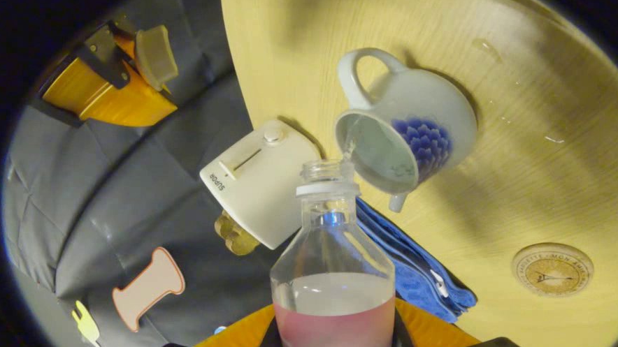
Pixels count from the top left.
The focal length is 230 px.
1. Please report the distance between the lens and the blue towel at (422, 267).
28.1 cm from the camera.
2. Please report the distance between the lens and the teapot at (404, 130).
11.2 cm from the camera.
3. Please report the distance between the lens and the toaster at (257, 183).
27.6 cm from the camera.
